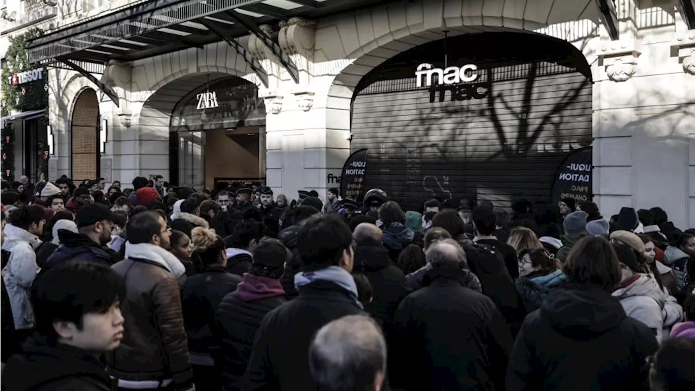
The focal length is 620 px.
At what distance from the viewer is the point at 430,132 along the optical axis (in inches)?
523

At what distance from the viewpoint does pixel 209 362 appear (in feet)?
13.0

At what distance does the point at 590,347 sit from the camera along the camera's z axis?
8.82ft

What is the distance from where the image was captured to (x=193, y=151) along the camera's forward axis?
65.8 ft

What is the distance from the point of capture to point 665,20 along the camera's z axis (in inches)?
362

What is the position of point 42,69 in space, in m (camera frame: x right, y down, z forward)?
(-10.93, -4.53, 22.19)

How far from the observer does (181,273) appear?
423 centimetres

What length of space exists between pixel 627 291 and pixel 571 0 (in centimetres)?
809

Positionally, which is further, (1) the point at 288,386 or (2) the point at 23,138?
(2) the point at 23,138

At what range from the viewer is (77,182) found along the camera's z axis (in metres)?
21.8

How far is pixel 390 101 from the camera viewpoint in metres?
14.0

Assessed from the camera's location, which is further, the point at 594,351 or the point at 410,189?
the point at 410,189

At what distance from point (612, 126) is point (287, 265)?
7.62 m

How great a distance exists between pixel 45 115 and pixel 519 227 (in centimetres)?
2176

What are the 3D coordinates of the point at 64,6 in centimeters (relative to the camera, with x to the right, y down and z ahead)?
(-965, -645, 2109)

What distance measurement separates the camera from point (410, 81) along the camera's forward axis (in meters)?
13.7

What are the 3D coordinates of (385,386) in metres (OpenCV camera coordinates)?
(0.13, 0.63, 2.03)

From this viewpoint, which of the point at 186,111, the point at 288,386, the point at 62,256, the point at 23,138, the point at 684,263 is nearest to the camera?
the point at 288,386

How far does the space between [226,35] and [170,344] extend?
11694 millimetres

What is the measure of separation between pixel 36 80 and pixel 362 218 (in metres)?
21.0

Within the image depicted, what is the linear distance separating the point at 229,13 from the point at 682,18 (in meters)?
8.52

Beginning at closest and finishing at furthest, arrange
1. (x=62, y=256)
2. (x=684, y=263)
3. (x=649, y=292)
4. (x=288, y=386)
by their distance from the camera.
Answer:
(x=288, y=386)
(x=649, y=292)
(x=62, y=256)
(x=684, y=263)

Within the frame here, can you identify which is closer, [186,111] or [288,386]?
[288,386]
